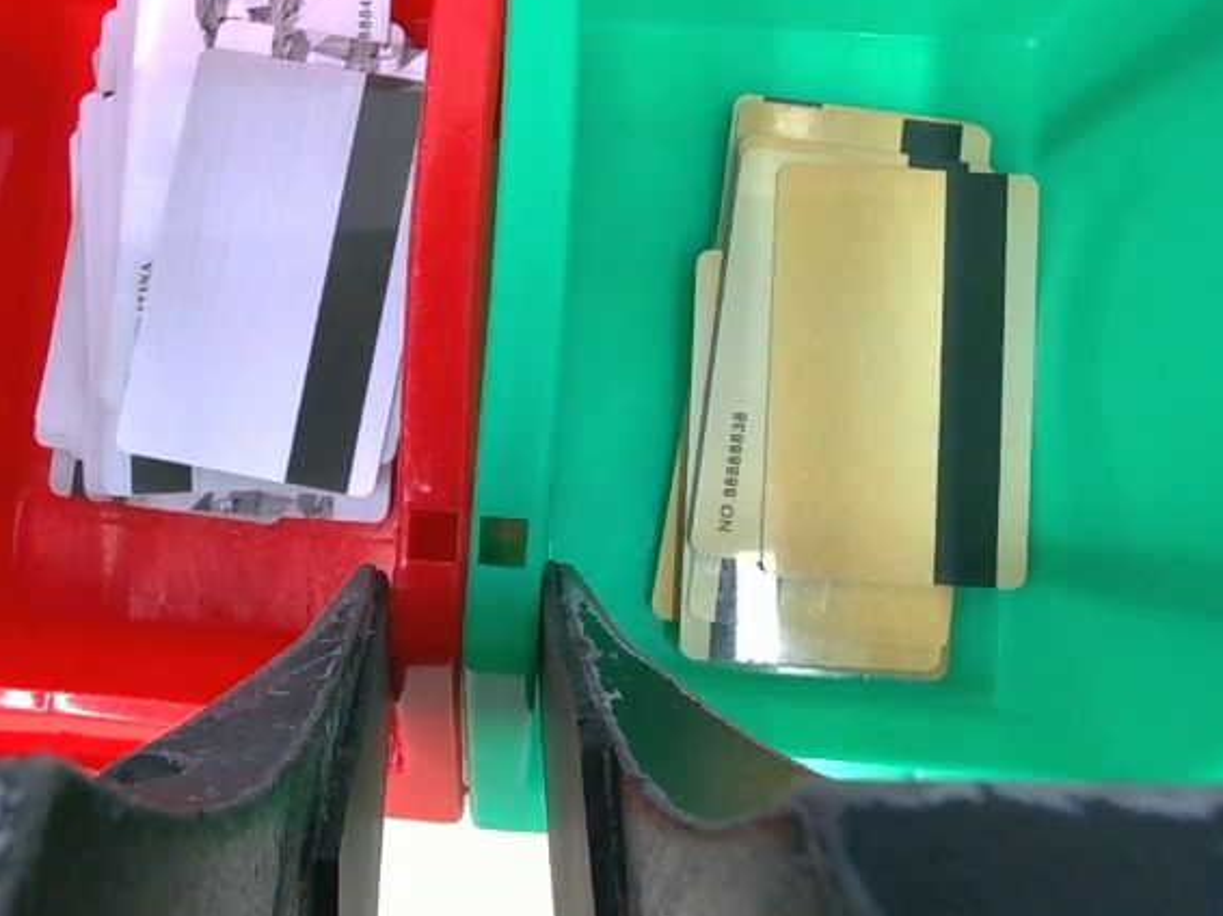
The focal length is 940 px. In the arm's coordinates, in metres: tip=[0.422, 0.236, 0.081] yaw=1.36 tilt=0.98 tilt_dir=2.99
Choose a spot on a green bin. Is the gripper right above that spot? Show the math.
Green bin: pixel (1161, 59)
Spot straight below the gripper: (472, 584)
Error right in the picture ~ 0.117 m
Error up in the picture ~ 0.089 m
Picture right, in the arm's axes = (cos(yaw), sin(yaw)) = (cos(1.36), sin(1.36)) = (0.209, 0.978)
Picture up, in the arm's axes = (-sin(yaw), cos(yaw)) = (-0.978, 0.209)
Move = error right * picture right + error up * picture up = 0.117 * (0.209, 0.978) + 0.089 * (-0.978, 0.209) = (-0.063, 0.133) m
Goal = tip + move = (0.422, 0.236) + (-0.063, 0.133) = (0.359, 0.369) m
Distance to move = sqrt((-0.063)**2 + 0.133**2) = 0.147 m
Lined up (within 0.02 m)? 0.147 >= 0.02, so no
